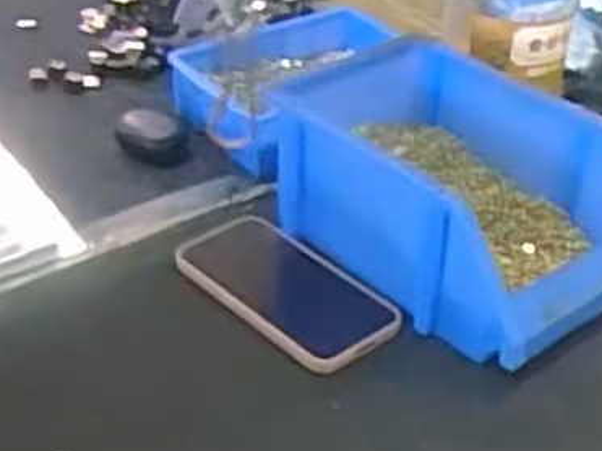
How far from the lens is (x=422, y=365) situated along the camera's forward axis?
66.0 centimetres

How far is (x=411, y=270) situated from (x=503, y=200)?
0.106 metres

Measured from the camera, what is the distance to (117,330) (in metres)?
0.692

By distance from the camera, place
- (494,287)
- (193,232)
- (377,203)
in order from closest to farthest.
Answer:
1. (494,287)
2. (377,203)
3. (193,232)

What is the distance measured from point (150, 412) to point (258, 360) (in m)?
0.079

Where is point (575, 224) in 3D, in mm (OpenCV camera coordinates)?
(188, 0, 723)

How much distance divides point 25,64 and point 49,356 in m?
0.386

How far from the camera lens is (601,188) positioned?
702 millimetres

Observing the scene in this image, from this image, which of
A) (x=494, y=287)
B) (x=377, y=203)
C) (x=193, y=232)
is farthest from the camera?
(x=193, y=232)

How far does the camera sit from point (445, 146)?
0.778 meters

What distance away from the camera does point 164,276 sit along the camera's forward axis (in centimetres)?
73.6

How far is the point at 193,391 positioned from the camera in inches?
25.19

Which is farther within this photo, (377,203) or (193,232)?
(193,232)

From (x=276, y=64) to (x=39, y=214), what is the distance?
260mm

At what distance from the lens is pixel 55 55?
3.208ft

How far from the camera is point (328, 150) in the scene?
0.706 metres

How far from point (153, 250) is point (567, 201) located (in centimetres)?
29.4

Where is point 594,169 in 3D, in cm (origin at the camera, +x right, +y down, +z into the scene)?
(19.6, -3.7, 70.6)

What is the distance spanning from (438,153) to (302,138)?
111mm

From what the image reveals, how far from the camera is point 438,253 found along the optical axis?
65.2 centimetres

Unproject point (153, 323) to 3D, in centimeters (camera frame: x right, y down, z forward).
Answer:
(-9.8, 6.6, 69.5)
